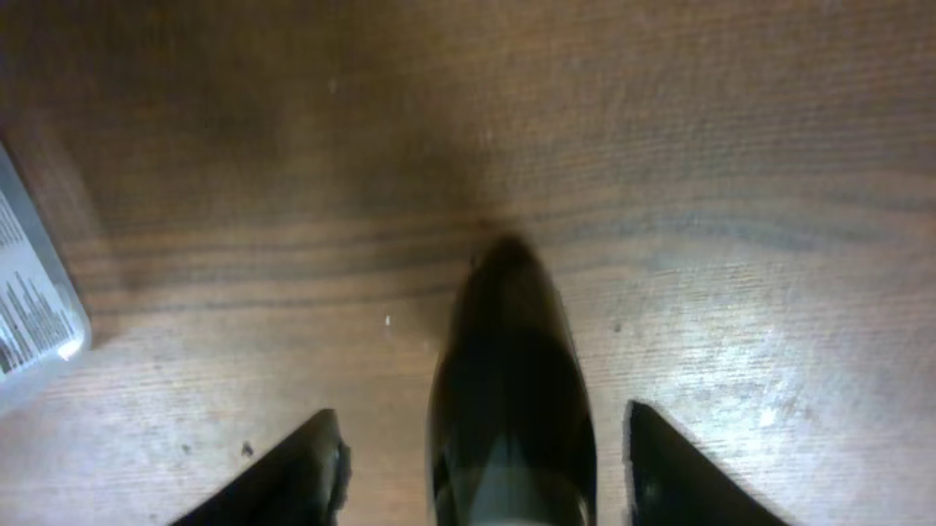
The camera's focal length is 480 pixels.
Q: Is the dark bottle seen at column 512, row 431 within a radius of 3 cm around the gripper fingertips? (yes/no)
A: Yes.
